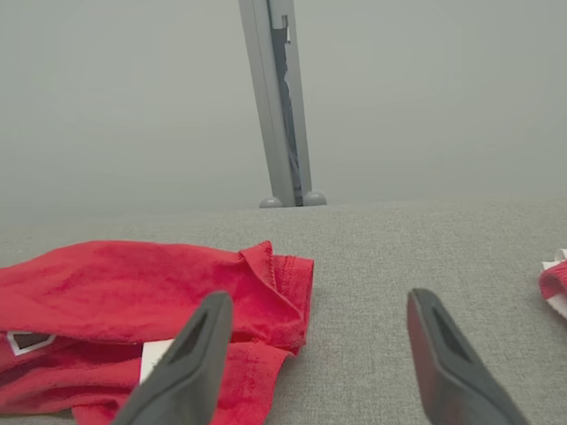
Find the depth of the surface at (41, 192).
I'd say 31.5 inches.
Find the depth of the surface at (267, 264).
I'd say 9.7 inches.
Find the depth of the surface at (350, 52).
I'd say 25.3 inches.
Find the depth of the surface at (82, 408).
I'd say 8.3 inches.
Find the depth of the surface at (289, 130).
I'd say 28.1 inches.
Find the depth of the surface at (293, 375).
I'd say 9.0 inches.
